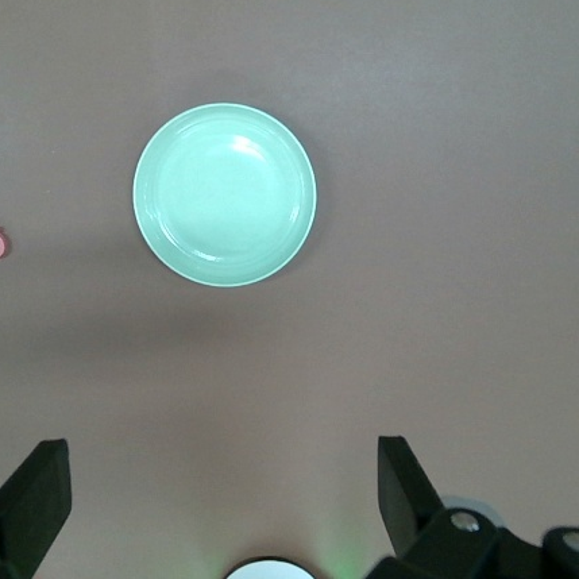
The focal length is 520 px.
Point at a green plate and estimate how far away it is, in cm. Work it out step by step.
Pixel: (223, 190)
Edge pixels: (224, 103), (224, 286)
Span in pixels = 286 − 103 = 183 px
Actual span ≈ 19.9 cm
Depth = focal length × actual span / span in pixels = 520 × 19.9 / 183 = 56.5 cm
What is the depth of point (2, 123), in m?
0.577
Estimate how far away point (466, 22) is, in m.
0.546
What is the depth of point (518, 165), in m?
0.573
